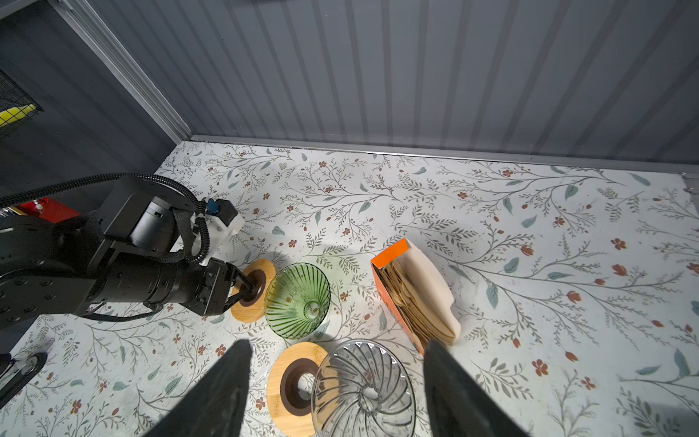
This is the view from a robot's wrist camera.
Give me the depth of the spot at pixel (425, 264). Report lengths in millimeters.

~295 millimeters

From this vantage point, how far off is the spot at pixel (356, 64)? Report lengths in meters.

~0.454 meters

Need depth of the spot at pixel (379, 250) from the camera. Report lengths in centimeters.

~42.9 centimeters

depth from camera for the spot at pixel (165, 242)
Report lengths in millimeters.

~263 millimeters

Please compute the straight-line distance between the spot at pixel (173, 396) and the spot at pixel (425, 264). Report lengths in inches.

~16.6 inches

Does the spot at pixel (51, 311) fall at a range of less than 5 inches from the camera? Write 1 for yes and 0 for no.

0

